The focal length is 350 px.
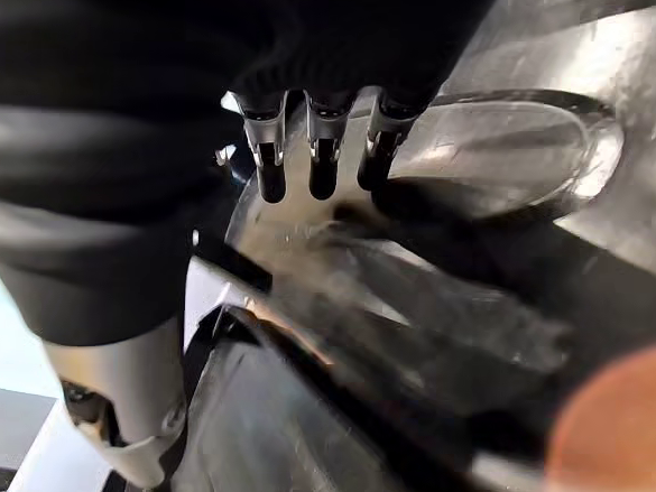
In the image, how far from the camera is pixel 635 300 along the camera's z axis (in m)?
0.10

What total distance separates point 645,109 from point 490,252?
0.06 m

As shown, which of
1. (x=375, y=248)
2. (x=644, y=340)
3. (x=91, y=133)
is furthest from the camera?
(x=375, y=248)

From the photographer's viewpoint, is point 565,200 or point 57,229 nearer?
point 57,229

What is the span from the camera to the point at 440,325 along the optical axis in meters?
0.13

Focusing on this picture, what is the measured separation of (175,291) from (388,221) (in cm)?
12.1

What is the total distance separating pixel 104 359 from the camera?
0.209 ft

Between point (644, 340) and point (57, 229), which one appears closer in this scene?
point (57, 229)

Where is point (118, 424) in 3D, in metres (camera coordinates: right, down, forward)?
(-0.045, 0.038, 0.073)

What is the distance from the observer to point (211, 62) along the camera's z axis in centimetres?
5.0

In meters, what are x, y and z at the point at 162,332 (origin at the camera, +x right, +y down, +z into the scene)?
(-0.033, 0.017, 0.068)

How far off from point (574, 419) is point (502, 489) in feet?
0.09

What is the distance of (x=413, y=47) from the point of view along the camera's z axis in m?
0.08

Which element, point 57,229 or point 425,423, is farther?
point 425,423

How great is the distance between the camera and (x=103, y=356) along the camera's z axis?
63mm

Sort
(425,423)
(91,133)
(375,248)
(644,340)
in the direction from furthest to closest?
(375,248) → (425,423) → (644,340) → (91,133)

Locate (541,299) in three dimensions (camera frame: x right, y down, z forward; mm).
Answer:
(65, 17, 112)

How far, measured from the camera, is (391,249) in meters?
0.16

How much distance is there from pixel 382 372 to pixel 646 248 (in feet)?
0.31

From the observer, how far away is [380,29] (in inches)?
2.65

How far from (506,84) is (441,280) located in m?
0.09

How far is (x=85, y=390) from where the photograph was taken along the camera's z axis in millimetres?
66
